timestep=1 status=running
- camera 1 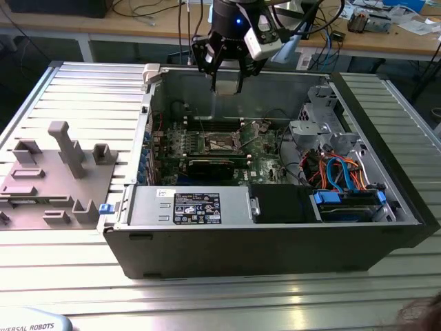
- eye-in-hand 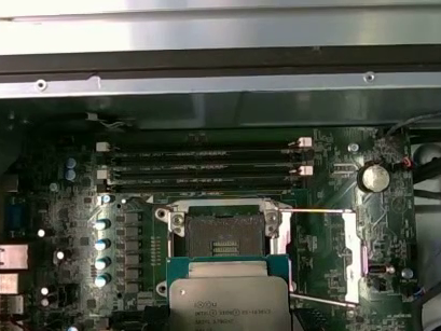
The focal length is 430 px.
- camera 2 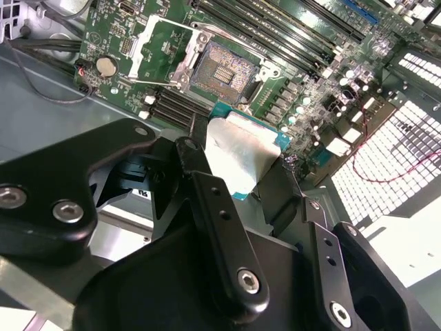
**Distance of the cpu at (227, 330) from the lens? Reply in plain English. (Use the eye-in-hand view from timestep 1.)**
The cpu at (227, 330) has a depth from the camera of 149 millimetres.

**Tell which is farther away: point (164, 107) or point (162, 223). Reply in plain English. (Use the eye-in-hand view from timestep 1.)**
Of point (164, 107) and point (162, 223), the more remote from the camera is point (162, 223).

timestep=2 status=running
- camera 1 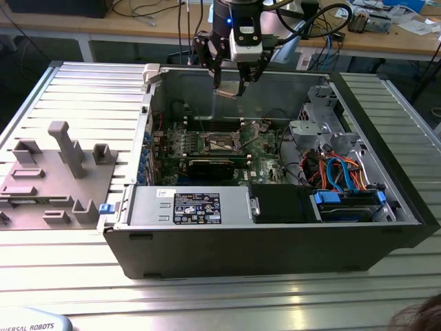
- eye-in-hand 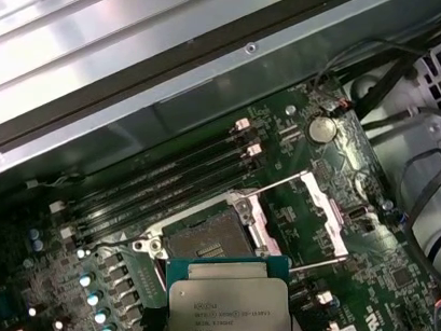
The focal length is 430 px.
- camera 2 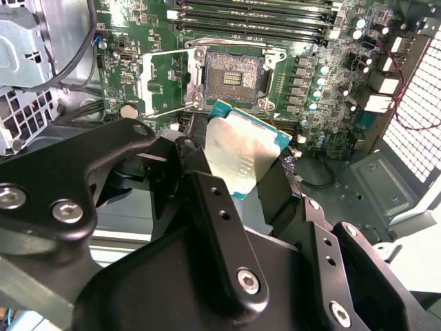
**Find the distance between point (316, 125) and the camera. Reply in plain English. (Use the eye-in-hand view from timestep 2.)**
The distance from the camera to point (316, 125) is 322 millimetres.

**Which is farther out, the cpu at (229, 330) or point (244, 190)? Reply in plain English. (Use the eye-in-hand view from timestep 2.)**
Checking the cpu at (229, 330) against point (244, 190), the farther from the camera turns out to be point (244, 190).

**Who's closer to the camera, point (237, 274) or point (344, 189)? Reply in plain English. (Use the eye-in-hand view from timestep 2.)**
Looking at point (237, 274) and point (344, 189), what sits nearer the lens is point (237, 274).

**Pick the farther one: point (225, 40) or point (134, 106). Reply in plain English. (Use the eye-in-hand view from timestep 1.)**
Comparing point (225, 40) with point (134, 106), the object at greater depth is point (225, 40).

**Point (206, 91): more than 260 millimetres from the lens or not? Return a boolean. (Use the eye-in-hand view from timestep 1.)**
False

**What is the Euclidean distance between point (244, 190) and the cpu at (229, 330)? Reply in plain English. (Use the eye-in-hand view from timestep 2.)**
Point (244, 190) and the cpu at (229, 330) are 174 millimetres apart.

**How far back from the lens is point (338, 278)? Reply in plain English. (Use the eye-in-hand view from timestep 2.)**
From the lens, point (338, 278) is about 318 millimetres away.

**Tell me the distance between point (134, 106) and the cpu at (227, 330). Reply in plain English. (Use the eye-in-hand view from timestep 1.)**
Measured in 3D, the distance from point (134, 106) to the cpu at (227, 330) is 155 millimetres.

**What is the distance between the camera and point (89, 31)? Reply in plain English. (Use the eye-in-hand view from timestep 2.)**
From where the picture was taken, point (89, 31) is about 334 millimetres away.

